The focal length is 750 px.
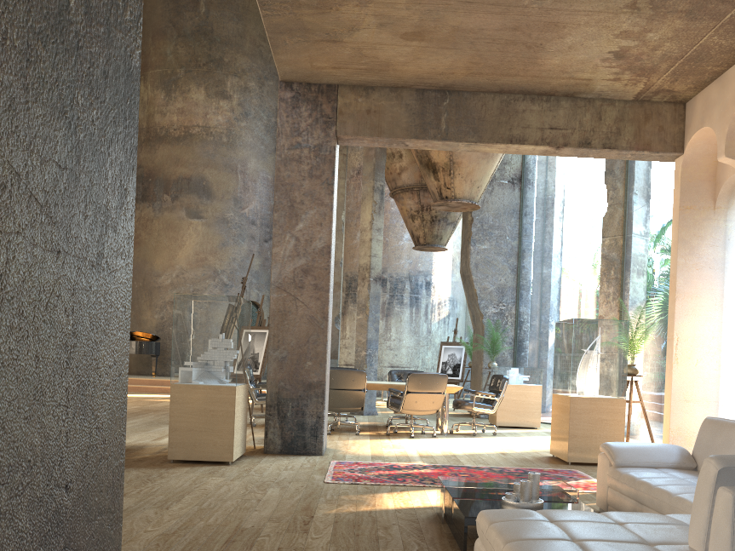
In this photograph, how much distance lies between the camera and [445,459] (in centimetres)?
770

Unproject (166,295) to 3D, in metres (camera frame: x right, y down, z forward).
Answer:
(-5.65, 0.57, 21.30)

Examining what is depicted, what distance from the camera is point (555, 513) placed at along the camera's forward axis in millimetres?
3167

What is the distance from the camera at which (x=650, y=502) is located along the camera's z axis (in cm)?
412

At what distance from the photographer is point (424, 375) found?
32.1 ft

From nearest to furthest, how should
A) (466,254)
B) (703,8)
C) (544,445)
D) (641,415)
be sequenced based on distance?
(703,8), (544,445), (466,254), (641,415)

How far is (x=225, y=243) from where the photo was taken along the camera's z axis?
2161cm

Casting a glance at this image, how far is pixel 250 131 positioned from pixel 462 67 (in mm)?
15583

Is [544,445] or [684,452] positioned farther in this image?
[544,445]

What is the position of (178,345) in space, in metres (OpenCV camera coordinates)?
(-10.62, 3.95, 42.19)

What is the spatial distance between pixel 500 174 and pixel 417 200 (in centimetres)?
275

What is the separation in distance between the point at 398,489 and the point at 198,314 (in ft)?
135

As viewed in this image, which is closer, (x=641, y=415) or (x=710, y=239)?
(x=710, y=239)

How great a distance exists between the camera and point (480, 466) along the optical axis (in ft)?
23.6

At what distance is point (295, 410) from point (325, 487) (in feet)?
6.62

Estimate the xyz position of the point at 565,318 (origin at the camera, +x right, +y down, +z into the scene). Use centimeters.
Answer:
(792, 171, 2981)

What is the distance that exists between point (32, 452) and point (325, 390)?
693 cm

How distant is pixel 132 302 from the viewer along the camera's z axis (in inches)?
858

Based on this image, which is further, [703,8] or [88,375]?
[703,8]

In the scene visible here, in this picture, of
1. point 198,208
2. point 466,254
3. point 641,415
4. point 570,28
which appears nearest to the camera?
point 570,28

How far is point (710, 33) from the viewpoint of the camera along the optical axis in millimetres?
6455

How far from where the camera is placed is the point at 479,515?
327 centimetres

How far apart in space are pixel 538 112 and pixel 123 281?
7.39 m
